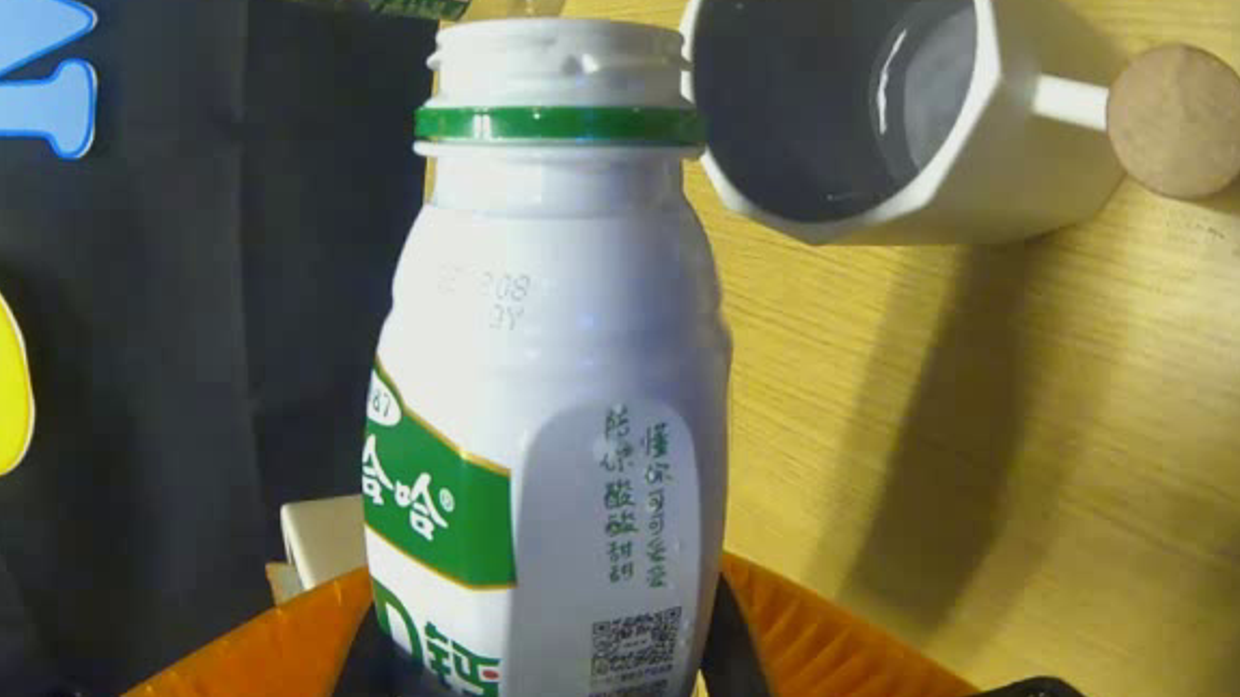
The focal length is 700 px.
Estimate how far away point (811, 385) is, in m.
0.238
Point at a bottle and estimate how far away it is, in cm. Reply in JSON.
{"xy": [555, 350], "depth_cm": 8.1}
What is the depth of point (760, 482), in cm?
25.8
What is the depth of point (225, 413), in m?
0.671
